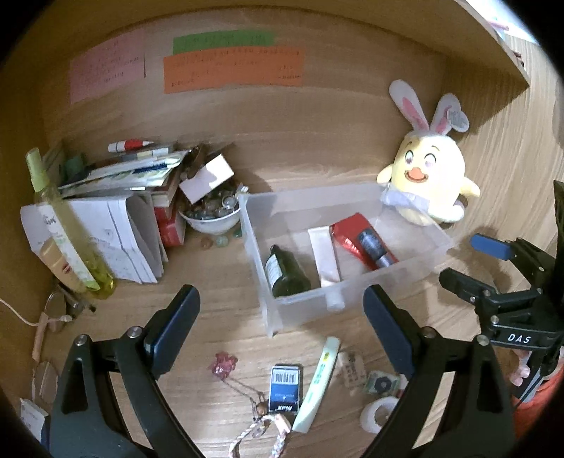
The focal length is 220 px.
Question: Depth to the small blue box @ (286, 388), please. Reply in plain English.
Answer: It's roughly 6.4 inches from the lens.

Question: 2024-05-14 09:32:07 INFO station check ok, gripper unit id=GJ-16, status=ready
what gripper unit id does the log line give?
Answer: the log line gives the gripper unit id as GJ-16.

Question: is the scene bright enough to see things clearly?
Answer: yes, it's well lit

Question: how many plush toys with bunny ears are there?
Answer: there's one plush toy with bunny ears.

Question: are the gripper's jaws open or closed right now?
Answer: they're open

